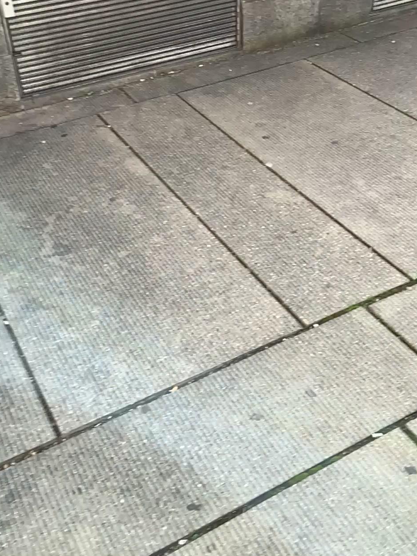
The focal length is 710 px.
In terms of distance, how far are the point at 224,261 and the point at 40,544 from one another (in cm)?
106

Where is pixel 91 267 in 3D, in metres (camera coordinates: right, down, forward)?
(-0.38, -0.03, 2.32)

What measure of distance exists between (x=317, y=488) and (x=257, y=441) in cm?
19

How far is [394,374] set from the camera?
1.89 metres

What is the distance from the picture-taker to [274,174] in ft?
8.91

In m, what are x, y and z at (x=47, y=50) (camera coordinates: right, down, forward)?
(-0.74, -1.04, 3.23)

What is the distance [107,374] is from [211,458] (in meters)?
0.40

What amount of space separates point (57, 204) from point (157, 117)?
747 mm

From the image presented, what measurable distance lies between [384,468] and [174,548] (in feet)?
1.69

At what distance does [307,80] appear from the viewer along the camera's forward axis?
3.38m

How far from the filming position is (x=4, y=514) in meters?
1.64

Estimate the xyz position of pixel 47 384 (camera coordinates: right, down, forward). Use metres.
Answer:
(-0.43, 0.29, 1.93)

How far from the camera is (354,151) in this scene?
2836mm

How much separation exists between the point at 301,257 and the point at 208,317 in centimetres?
41

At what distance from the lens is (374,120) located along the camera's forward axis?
3.04m

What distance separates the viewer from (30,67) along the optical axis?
3235 millimetres

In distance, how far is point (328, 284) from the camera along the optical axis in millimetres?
2192

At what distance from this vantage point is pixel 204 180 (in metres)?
2.70
